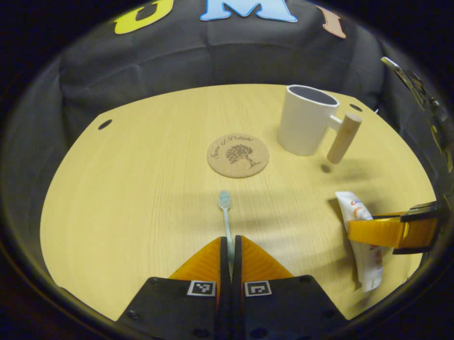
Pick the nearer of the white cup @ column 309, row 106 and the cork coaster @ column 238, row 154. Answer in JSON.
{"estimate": "white cup"}

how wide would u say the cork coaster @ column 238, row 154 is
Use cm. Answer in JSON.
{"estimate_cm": 9.7}

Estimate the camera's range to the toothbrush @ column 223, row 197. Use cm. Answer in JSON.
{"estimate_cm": 18.9}

